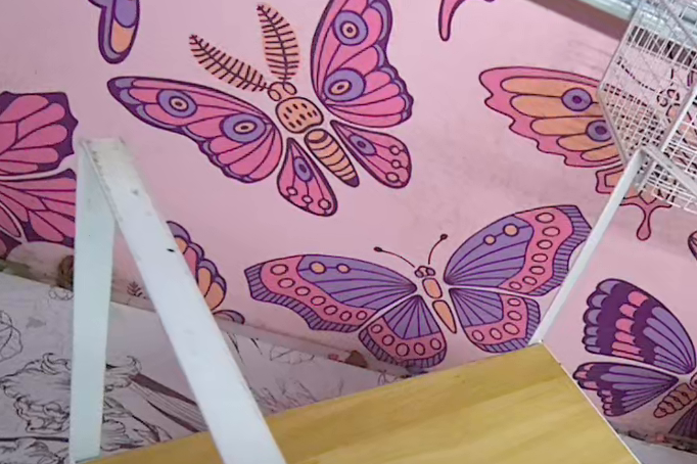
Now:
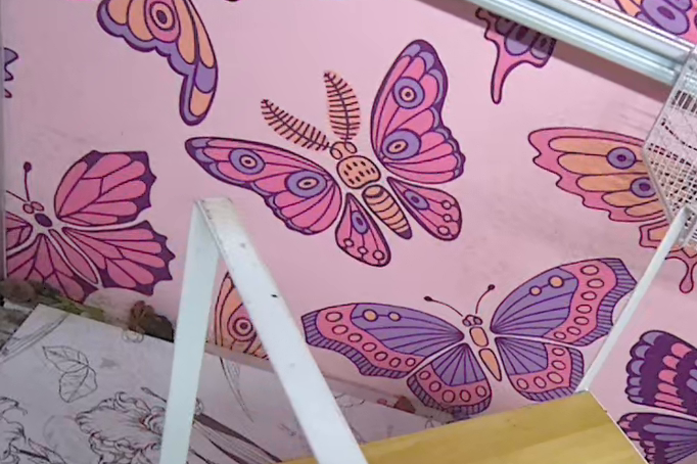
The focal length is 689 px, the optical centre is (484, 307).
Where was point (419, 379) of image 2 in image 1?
[371, 333]
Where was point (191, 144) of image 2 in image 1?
[114, 84]
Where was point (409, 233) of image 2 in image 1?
[356, 180]
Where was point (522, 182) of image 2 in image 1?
[474, 125]
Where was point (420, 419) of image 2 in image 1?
[373, 374]
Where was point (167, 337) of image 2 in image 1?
hidden
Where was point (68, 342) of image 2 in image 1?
out of view
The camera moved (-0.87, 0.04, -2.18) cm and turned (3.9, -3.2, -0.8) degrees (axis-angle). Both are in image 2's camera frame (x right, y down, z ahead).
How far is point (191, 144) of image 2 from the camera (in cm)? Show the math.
In image 1: (114, 84)
Lens distortion: small, but non-square pixels can throw off triangulation
Estimated depth ≈ 58.7 cm
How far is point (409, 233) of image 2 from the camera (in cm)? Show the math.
In image 1: (356, 180)
Lens distortion: small, but non-square pixels can throw off triangulation
Estimated depth ≈ 63.1 cm
